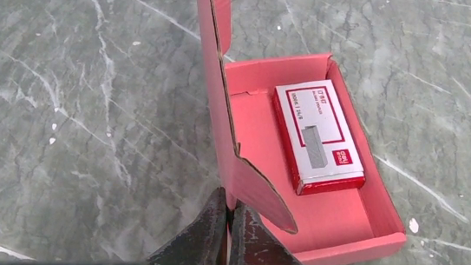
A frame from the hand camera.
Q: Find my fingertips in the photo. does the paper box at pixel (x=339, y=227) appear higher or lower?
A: lower
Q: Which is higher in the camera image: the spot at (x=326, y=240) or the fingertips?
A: the fingertips
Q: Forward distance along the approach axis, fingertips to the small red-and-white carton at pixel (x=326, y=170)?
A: around 4.5 centimeters
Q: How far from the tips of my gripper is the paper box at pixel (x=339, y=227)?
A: around 8.5 centimeters
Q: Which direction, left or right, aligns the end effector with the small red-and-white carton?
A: right
